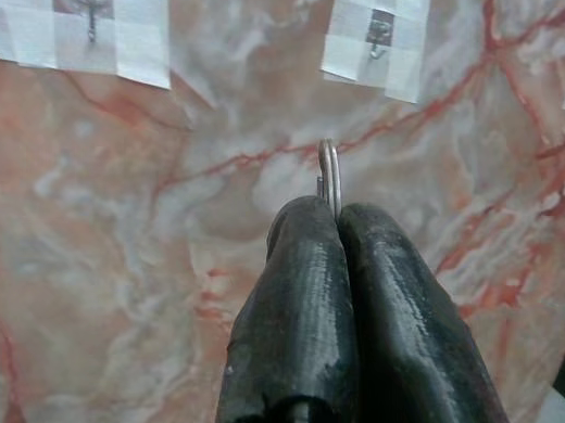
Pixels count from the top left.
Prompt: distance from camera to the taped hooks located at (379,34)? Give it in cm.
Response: I'd estimate 33.7 centimetres.

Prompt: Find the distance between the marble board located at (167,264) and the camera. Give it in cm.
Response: That's 35.3 centimetres.

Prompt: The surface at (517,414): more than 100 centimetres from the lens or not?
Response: no

